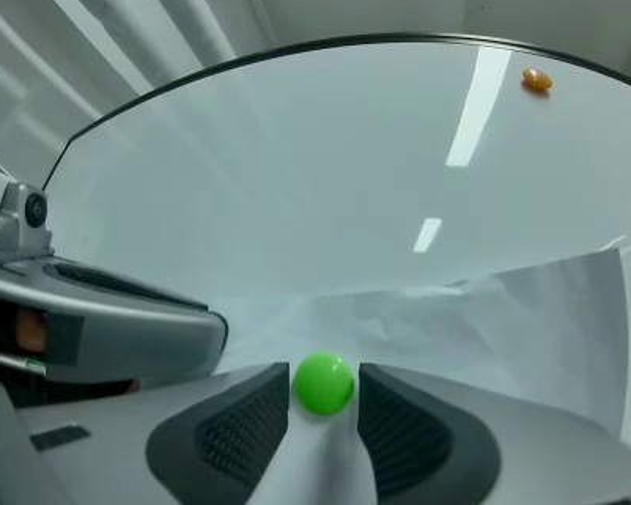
i need the depth for the surface at (468, 219)
[a] 121 millimetres
[b] 84 millimetres
a
Distance from the surface at (249, 449) to the surface at (227, 180)?
[a] 83 millimetres
[b] 750 millimetres
[c] 360 millimetres
[d] 173 millimetres
d
If I drew a straight line from the surface at (468, 219) to the surface at (361, 285), how long would it be?
[a] 140 millimetres
[b] 73 millimetres
[c] 270 millimetres
b
